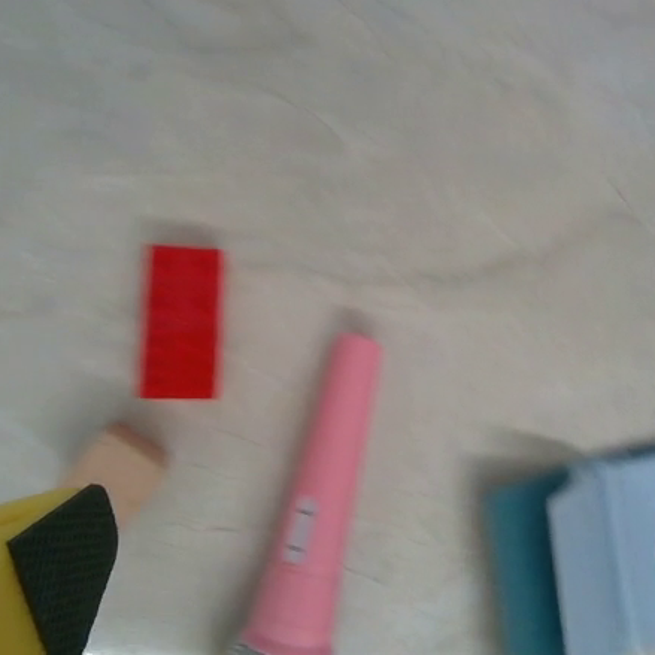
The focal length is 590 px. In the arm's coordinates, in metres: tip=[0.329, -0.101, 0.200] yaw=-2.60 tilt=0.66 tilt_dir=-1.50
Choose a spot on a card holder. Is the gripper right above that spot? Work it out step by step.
Card holder: pixel (630, 551)
Spot straight below the gripper: (250, 424)
Error right in the image ~ 0.193 m
Error up in the image ~ -0.072 m
Image right, in the arm's axes = (cos(yaw), sin(yaw)) = (cos(-2.60), sin(-2.60)) = (-0.857, -0.516)
Image up, in the arm's axes = (-sin(yaw), cos(yaw)) = (0.516, -0.857)
Move = error right * image right + error up * image up = 0.193 * (-0.857, -0.516) + (-0.072) * (0.516, -0.857) = (-0.203, -0.038) m
Target = tip + move = (0.329, -0.101) + (-0.203, -0.038) = (0.126, -0.139) m
Length of the move = sqrt((-0.203)**2 + (-0.038)**2) = 0.207 m
Lined up (within 0.02 m)? 0.207 >= 0.02, so no
